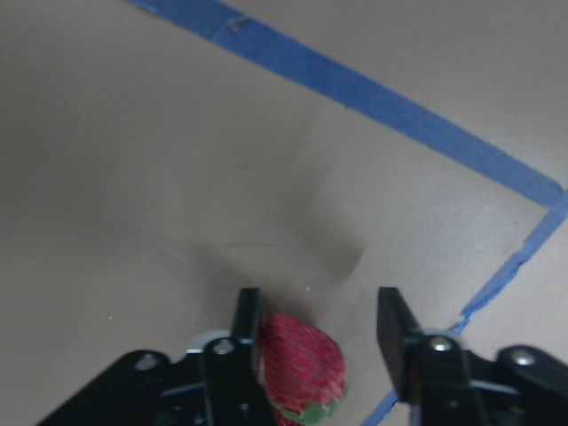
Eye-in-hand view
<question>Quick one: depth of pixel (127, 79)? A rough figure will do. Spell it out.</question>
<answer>eleven centimetres</answer>
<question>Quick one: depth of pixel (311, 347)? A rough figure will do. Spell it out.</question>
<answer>fourteen centimetres</answer>
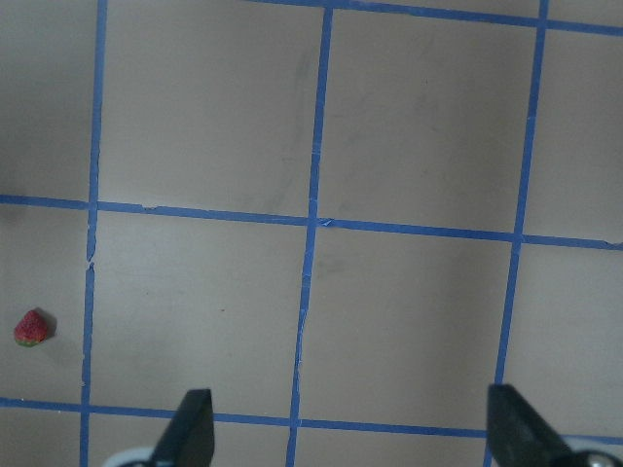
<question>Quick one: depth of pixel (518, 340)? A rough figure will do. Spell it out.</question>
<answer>fifty-three centimetres</answer>
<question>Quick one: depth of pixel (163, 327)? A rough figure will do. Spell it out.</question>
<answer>fifty-two centimetres</answer>
